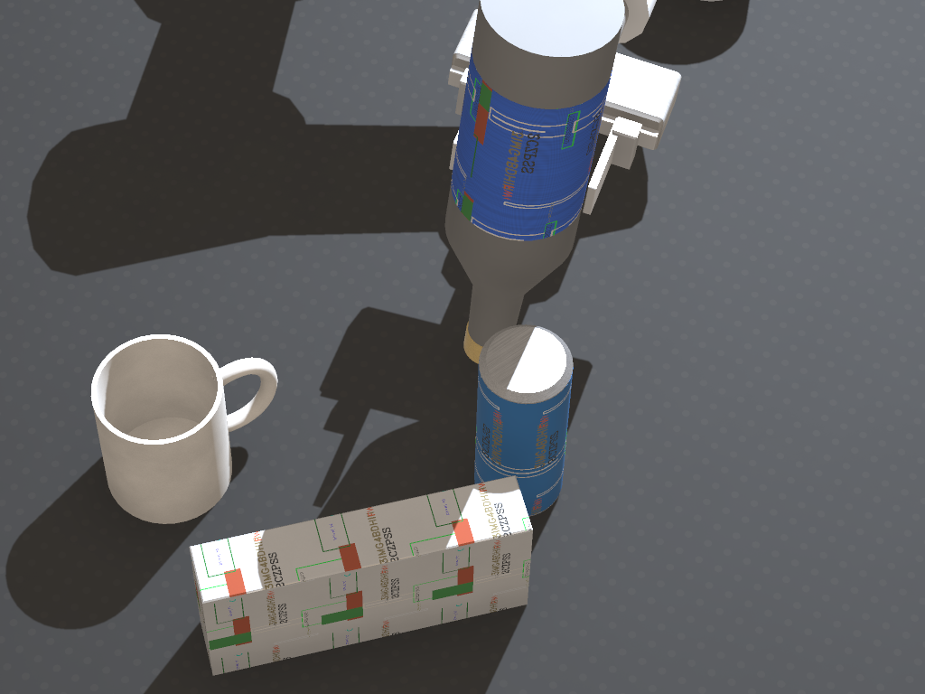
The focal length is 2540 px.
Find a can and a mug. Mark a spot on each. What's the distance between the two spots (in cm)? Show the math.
Can: at (524, 412), depth: about 141.7 cm
Mug: at (164, 407), depth: about 154.0 cm
Gap in the image plane: about 21.5 cm
Depth gap = 154.0 - 141.7 = 12.3 cm
Straight-line distance = sqrt(gap in the image plane^2 + depth gap^2) = sqrt(21.5^2 + 12.3^2) = 24.8 cm
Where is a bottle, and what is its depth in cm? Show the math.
Location: (526, 146)
Edge pixels: (453, 166), (585, 187)
Apparent size = sqrt((585 - 453)^2 + (187 - 166)^2) = 134 px
Real size: about 7.4 cm
Depth = focal length * real size / apparent size = 2540 * 7.4 / 134 = 140.3 cm
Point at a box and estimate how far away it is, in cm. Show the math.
Location: (362, 574)
Edge pixels: (199, 611), (531, 537)
Apparent size = sqrt((531 - 199)^2 + (611 - 537)^2) = 340 px
Real size: about 18.9 cm
Depth = focal length * real size / apparent size = 2540 * 18.9 / 340 = 141.2 cm
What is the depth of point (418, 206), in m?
1.65
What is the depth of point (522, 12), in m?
1.32
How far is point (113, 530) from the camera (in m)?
1.51
